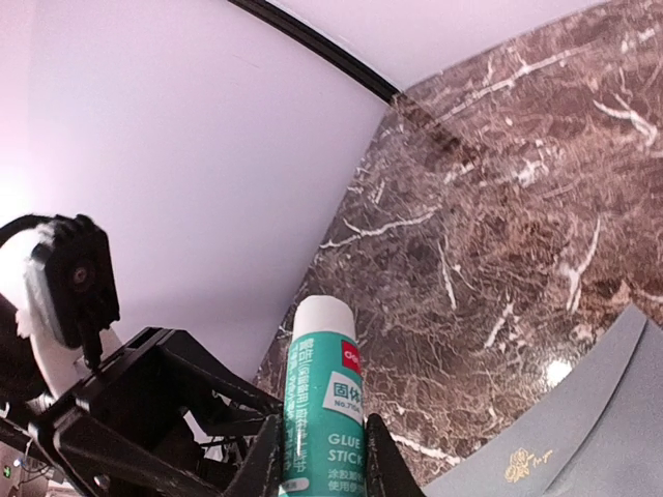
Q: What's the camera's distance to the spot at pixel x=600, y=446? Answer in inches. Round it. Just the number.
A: 5
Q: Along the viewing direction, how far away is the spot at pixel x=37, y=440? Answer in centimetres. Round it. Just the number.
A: 11
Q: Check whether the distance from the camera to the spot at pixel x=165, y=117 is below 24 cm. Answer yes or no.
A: no
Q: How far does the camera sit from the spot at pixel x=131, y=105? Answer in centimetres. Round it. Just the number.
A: 54
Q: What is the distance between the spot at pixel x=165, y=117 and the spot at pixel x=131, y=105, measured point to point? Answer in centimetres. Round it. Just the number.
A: 7
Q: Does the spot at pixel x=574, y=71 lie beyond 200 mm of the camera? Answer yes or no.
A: yes
